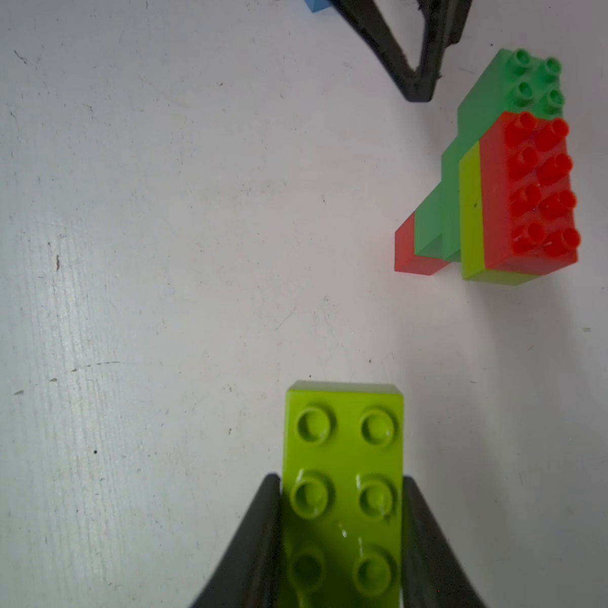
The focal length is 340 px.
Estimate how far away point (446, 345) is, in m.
0.27
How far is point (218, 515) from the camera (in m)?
0.22
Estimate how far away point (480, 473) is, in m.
0.26
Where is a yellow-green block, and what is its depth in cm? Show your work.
Location: (344, 421)
Edges: (283, 494), (402, 497)
Size in pixels = √((402 - 283)² + (497 - 494)²) = 119 px
Physical size ≈ 3.0 cm
Depth = focal length × physical size / size in pixels = 340 × 3.0 / 119 = 8.6 cm
